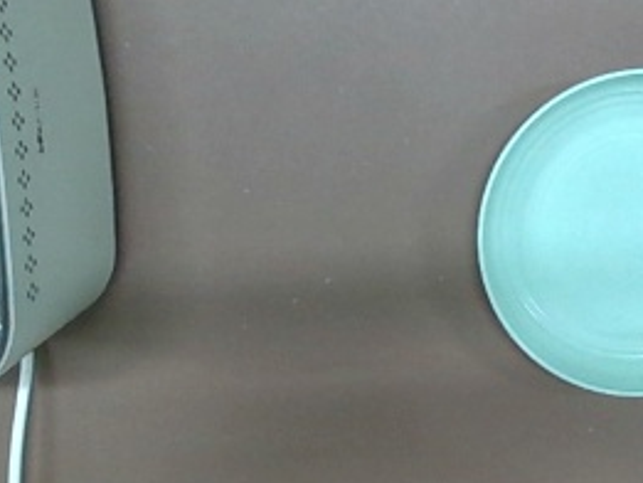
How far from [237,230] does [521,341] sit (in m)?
0.18

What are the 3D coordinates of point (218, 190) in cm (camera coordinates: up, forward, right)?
(3.1, 59.2, -6.2)

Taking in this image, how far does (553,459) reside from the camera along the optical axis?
60.3 cm

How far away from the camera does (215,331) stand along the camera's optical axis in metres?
0.61

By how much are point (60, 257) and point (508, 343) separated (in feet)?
0.89

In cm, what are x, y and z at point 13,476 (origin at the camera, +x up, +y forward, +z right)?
(-14.7, 62.8, -19.2)

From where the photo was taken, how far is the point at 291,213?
0.59 m

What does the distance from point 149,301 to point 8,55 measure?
210 millimetres

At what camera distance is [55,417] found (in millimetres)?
627

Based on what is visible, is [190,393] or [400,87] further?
[190,393]

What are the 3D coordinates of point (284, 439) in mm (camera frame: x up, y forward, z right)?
(-125, 616, -22)

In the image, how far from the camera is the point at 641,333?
22.78 inches

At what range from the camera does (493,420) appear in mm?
602

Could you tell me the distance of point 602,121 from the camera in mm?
557

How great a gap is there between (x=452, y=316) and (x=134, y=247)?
201mm

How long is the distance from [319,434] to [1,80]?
0.30m

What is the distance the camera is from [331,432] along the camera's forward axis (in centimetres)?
61.3

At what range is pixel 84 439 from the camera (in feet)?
2.06

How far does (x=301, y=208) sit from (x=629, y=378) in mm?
227
